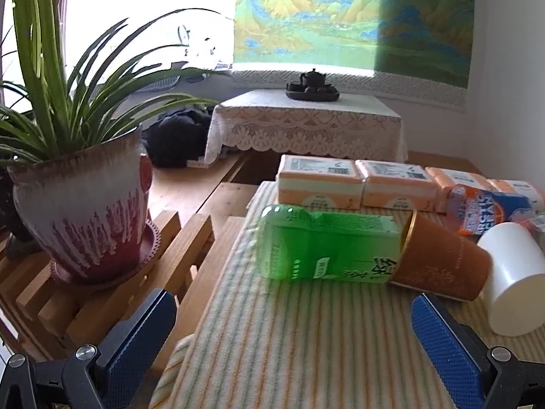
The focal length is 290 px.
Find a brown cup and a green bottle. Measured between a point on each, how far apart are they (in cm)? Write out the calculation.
Brown cup: at (441, 262), depth ≈ 21.0 cm
Green bottle: at (299, 245), depth ≈ 22.6 cm
Difference across the image ≈ 11.7 cm
Depth difference = 22.6 − 21.0 = 1.6 cm
Straight-line distance = √(difference across the image² + depth difference²) = √(11.7² + 1.6²) = 11.8 cm
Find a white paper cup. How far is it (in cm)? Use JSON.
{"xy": [521, 293], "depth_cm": 16.7}
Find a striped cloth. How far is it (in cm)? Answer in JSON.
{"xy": [312, 384], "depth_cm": 16.7}
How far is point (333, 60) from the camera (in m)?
1.50
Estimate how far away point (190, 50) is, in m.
2.08
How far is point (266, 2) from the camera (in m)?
1.36
